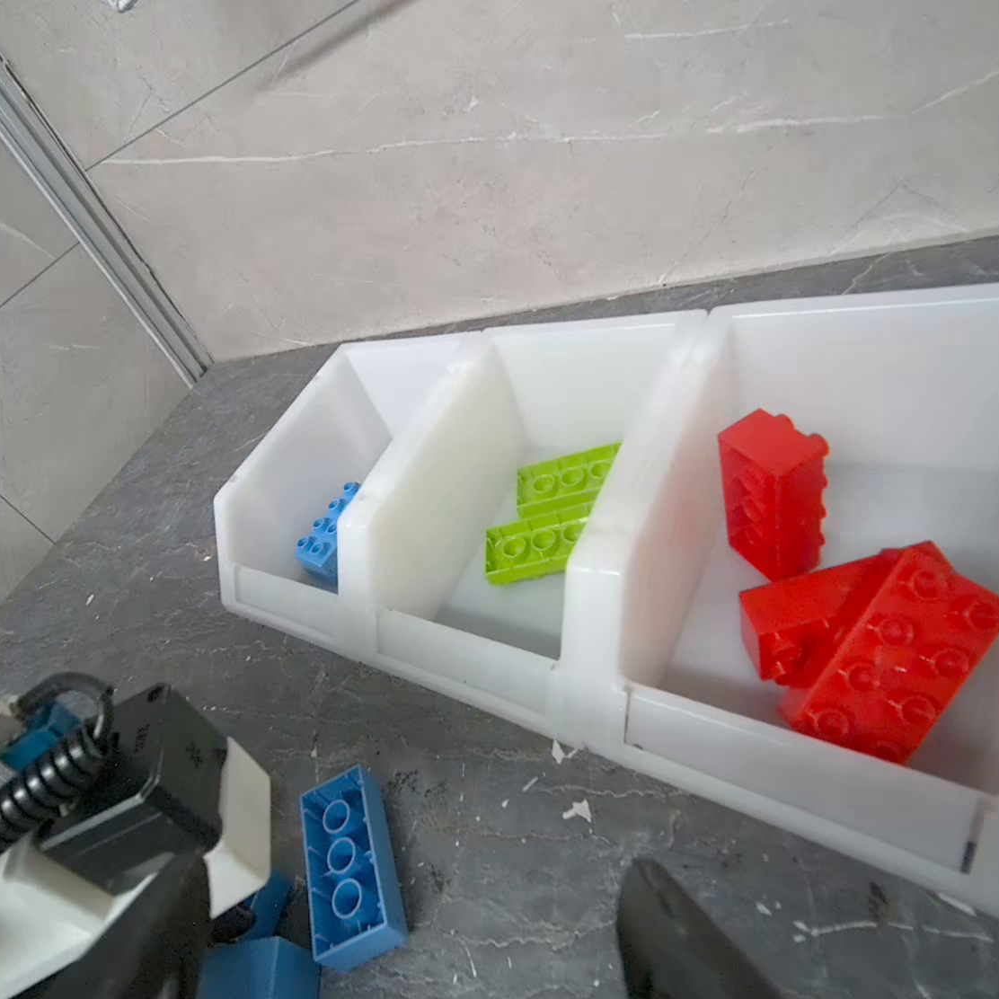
> Which direction, left or right, in the image should the lime green brick at (556, 484) be carried to place it onto the studded blue brick at (317, 548)?
left
> Would a robot that believes the lime green brick at (556, 484) is further left than the studded blue brick at (317, 548) in this view be mistaken?
yes
